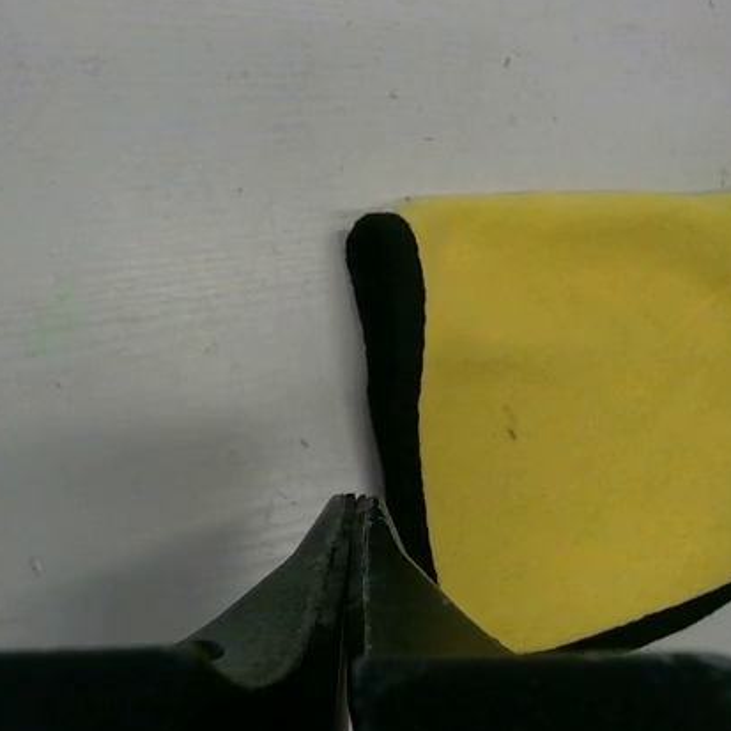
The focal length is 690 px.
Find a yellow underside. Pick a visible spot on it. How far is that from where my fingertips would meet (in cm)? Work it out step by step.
Where the fingertips would meet: pixel (359, 505), depth ≈ 14.8 cm
Yellow underside: pixel (682, 390), depth ≈ 24.4 cm
Ahead = object depth - fingertip depth = 24.4 - 14.8 = 9.6 cm
Right of the fingertips ≈ 10.9 cm
Down from the fingertips ≈ -2.5 cm
Distance = sqrt(ahead^2 + right^2 + down^2) = sqrt(9.6^2 + 10.9^2 + (-2.5)^2) = 14.7 cm
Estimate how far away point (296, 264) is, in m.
0.19
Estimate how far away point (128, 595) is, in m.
0.17
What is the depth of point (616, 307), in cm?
23.3
